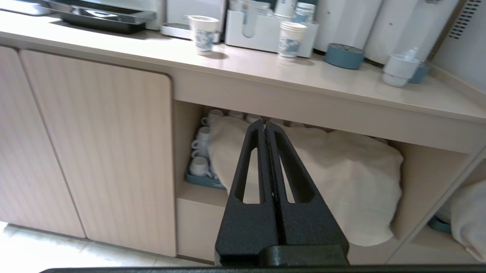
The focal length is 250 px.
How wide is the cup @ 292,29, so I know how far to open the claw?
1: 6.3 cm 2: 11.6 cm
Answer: 1
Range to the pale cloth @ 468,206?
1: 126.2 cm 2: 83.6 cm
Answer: 2
